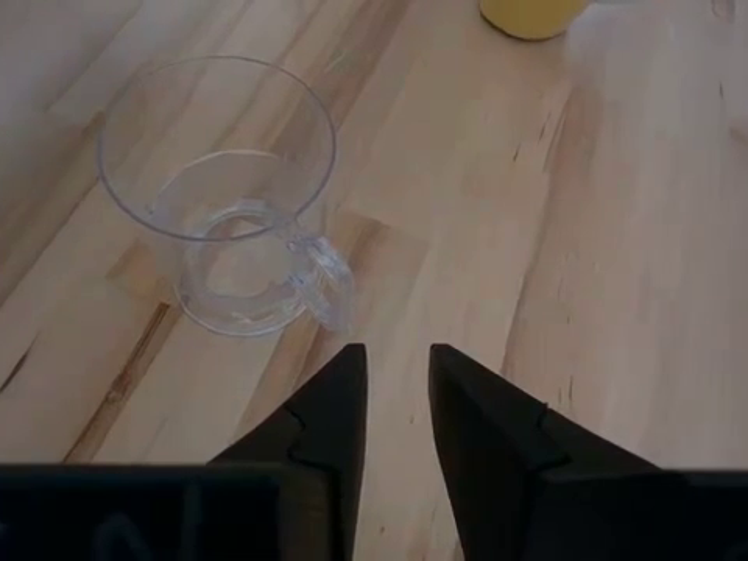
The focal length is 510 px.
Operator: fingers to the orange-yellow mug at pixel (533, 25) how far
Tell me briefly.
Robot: The orange-yellow mug at pixel (533, 25) sits 10.8 in from the gripper's fingertips.
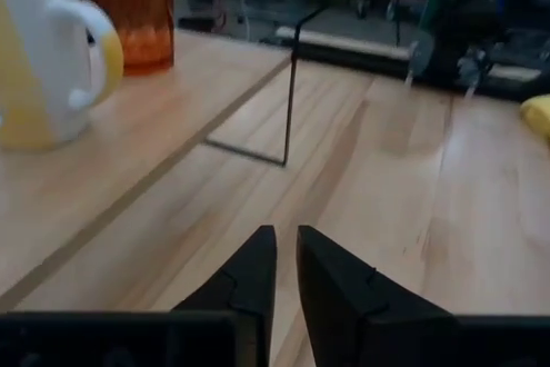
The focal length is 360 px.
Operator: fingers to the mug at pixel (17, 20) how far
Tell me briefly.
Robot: The mug at pixel (17, 20) sits 6.8 in from the gripper's fingertips.
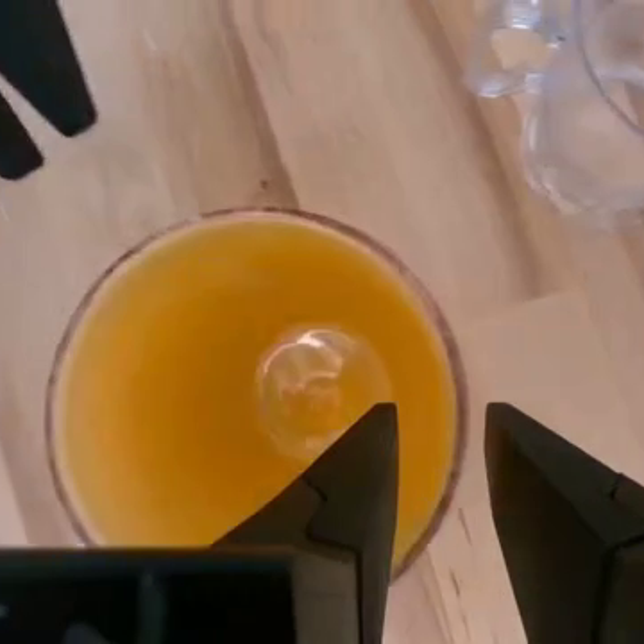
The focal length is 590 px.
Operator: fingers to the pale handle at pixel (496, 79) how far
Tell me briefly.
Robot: The pale handle at pixel (496, 79) sits 6.5 in from the gripper's fingertips.
